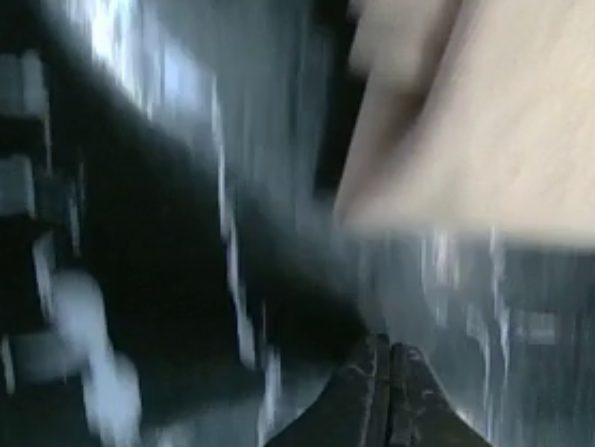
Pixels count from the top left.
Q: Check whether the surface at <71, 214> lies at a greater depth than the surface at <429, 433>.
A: yes
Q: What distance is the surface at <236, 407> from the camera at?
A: ~14.4 centimetres
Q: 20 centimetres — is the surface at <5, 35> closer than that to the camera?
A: yes
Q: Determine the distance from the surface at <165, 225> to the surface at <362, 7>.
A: ~4.4 centimetres
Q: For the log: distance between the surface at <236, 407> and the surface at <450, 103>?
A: ~6.2 centimetres
